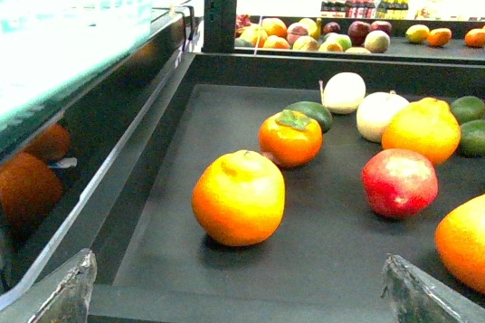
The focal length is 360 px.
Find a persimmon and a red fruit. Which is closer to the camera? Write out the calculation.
Persimmon: pixel (289, 138), depth ≈ 49.4 cm
Red fruit: pixel (399, 182), depth ≈ 38.1 cm
Comparison: 38.1 < 49.4
Closer to the camera: red fruit
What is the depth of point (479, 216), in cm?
29.9
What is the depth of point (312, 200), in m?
0.447
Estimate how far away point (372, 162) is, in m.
0.422
